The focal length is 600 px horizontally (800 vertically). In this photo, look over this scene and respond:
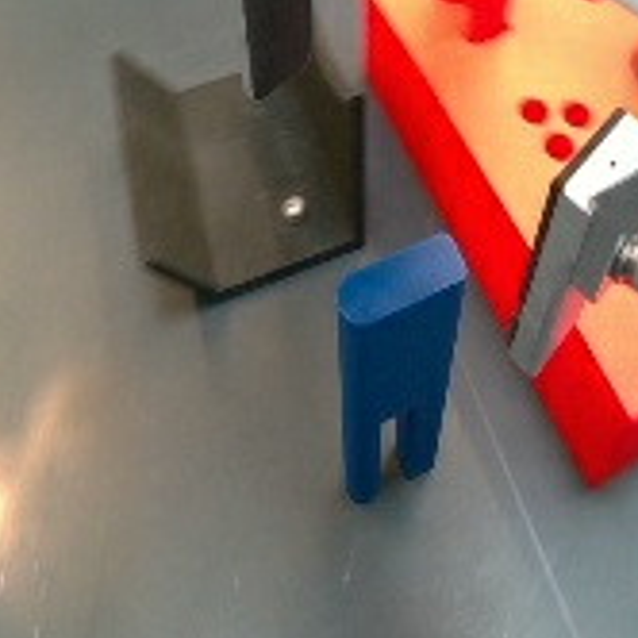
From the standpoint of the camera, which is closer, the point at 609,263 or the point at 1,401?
the point at 609,263

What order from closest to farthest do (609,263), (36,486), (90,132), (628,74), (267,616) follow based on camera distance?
(609,263), (267,616), (36,486), (628,74), (90,132)

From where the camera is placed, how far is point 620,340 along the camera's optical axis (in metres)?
0.222

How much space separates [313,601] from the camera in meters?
0.239

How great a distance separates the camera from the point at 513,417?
0.267 meters

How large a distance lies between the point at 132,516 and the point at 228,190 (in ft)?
0.449

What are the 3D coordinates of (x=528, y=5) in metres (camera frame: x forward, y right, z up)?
(0.315, 0.113, 0.127)

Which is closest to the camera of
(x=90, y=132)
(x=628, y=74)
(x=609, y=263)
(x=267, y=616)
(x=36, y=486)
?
(x=609, y=263)

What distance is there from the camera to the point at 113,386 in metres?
0.286

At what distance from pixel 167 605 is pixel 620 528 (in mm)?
185

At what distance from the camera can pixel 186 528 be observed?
0.836 ft

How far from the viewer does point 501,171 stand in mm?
263

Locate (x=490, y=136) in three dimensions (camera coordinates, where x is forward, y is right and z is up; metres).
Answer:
(0.273, 0.079, 0.063)

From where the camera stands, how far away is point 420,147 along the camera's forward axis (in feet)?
1.053

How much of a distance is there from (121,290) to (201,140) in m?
0.081

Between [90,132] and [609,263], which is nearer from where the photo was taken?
[609,263]

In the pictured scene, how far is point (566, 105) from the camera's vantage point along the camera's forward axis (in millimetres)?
281

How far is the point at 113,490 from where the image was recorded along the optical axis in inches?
10.40

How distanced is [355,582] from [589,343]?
115 mm

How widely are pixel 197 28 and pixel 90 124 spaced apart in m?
0.088

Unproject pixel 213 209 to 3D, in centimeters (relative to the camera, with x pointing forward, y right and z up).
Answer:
(32.2, -5.5, 4.4)

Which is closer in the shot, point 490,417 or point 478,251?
point 490,417

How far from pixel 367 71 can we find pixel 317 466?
19.5 centimetres
